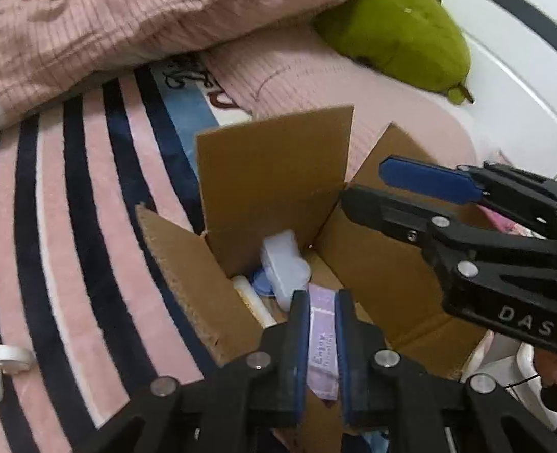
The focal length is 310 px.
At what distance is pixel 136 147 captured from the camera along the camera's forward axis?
36.8 cm

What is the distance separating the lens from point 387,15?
45.9 centimetres

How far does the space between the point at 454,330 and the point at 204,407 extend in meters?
0.203

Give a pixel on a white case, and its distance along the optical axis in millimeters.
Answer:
[284,265], 286 millimeters

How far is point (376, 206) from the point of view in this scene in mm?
131

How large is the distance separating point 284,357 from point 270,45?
0.535 meters

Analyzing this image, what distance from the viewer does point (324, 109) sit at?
0.699 ft

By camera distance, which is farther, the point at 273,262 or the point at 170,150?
the point at 170,150

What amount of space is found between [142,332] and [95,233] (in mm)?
115

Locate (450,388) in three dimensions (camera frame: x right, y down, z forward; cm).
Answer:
(4.3, 4.3, 6.5)

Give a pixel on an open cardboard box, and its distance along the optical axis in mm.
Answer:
[272,173], 216 mm

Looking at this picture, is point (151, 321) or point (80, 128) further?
point (80, 128)

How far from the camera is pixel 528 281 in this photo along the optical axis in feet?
0.246

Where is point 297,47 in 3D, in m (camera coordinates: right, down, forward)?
(0.026, -0.327, 0.507)

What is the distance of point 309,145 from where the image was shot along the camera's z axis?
8.73 inches

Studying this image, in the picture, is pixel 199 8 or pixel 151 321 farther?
pixel 199 8

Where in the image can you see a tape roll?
[11,357]

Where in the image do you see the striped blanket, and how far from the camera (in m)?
[68, 204], 0.290 m

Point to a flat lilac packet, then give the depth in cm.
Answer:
(322, 347), 25.0 cm

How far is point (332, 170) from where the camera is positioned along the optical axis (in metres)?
0.252

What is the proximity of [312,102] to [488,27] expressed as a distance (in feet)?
1.539

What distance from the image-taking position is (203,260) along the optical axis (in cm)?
17.3

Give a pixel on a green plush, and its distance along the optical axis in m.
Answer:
[398,30], 0.459 m
